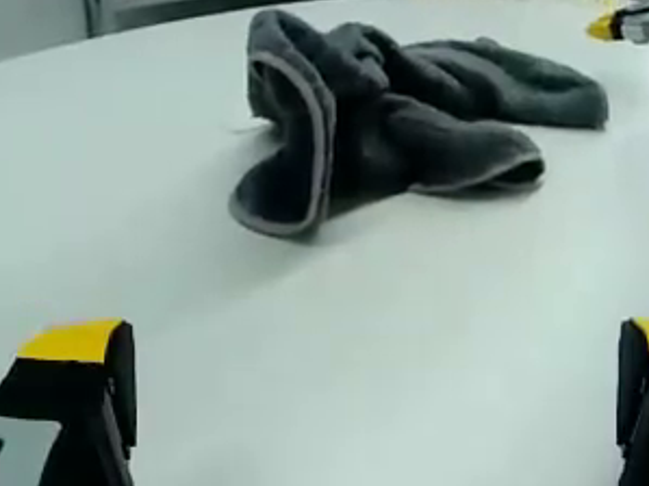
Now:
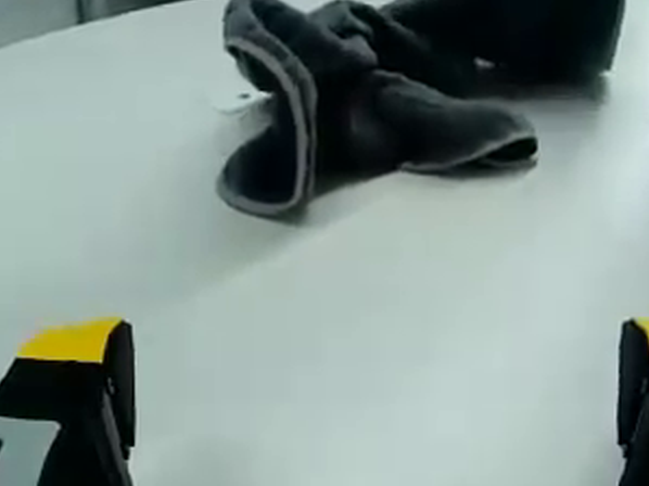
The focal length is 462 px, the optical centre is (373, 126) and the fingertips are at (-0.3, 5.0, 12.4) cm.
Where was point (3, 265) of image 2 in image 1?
[10, 275]
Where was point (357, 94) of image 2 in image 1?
[364, 118]
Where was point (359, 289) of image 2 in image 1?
[368, 307]
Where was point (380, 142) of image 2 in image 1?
[391, 165]
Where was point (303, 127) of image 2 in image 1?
[321, 148]
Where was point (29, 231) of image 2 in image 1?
[38, 242]
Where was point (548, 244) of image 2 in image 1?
[553, 264]
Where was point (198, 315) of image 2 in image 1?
[205, 331]
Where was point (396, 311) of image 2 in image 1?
[404, 328]
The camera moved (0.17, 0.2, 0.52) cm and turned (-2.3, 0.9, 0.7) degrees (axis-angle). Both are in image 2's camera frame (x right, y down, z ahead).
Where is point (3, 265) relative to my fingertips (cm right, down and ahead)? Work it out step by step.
Match in image 1: (10, 275)
Lens distortion: too large to triangulate
Depth by eye ≈ 19.5 cm
Right of the camera ≈ -21.6 cm
Down from the camera ≈ 8.1 cm
Offset = (right, down, depth) - fingertips = (-21.6, 8.1, 19.5) - (-0.3, 5.0, 12.4) = (-21.3, 3.1, 7.1) cm
Is that point where the fingertips would close? no
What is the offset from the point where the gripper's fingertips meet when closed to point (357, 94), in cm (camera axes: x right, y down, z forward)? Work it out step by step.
Match in image 1: (364, 118)
Lens distortion: small
Without the rotation = (364, 118) rotated by (2.3, -0.9, -0.7) degrees = (357, 100)
Shift in y = 100 - 94 = 6 px, too small to triangulate
Depth by eye ≈ 29.2 cm
Right of the camera = (x - centre x) * depth / focal length = (357 - 373) * 29.2 / 462 = -1.0 cm
Down from the camera = (y - centre y) * depth / focal length = (94 - 126) * 29.2 / 462 = -2.0 cm
Offset = (right, down, depth) - fingertips = (-1.0, -2.0, 29.2) - (-0.3, 5.0, 12.4) = (-0.7, -7.0, 16.8) cm
Is that point where the fingertips would close? no
